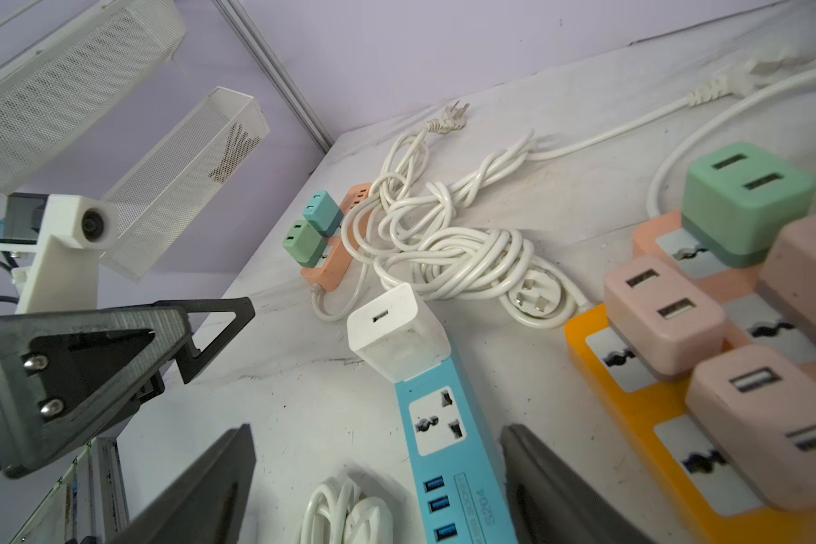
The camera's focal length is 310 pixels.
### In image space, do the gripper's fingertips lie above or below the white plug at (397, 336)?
Below

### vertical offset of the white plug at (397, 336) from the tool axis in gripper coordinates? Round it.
4 cm down

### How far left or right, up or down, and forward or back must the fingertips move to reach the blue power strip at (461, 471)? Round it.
5 cm right, 9 cm down, 5 cm forward

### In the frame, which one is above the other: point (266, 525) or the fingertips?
The fingertips

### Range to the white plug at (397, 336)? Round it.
20 cm

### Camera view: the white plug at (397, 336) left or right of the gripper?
Right

